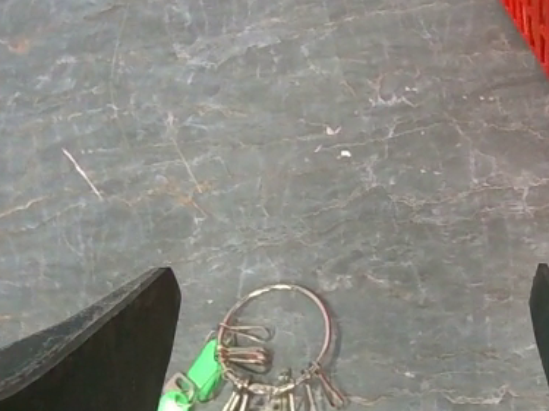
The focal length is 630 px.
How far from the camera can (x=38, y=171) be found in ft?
1.925

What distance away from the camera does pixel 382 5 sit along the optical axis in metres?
0.546

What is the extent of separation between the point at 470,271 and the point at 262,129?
8.24 inches

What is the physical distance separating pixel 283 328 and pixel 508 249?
175 mm

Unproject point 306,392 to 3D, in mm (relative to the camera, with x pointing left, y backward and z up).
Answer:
(-24, -445, -132)

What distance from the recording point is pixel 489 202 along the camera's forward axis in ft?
1.492

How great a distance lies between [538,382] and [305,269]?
185mm

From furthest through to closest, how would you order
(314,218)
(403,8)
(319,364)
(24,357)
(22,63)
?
(22,63), (403,8), (314,218), (319,364), (24,357)

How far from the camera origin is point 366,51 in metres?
0.534

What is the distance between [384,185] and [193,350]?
0.191 m

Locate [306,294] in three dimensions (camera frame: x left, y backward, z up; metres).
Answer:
(-0.026, -0.472, -0.067)

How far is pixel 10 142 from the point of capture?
0.608 meters

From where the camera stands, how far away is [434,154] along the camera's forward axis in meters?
0.482

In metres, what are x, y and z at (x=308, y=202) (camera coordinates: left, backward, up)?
(-0.028, -0.499, 0.002)

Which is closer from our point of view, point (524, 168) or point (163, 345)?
point (163, 345)

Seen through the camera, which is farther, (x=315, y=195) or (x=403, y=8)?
(x=403, y=8)

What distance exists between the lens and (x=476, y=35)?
1.667ft

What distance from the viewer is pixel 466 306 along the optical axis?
0.434 metres

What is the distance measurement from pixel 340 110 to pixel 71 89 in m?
0.258

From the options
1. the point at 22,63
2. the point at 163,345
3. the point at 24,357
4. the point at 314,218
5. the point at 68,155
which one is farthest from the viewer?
the point at 22,63

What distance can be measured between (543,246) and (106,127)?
38.5cm

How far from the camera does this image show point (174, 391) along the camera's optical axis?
469 mm

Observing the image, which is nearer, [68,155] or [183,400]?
[183,400]
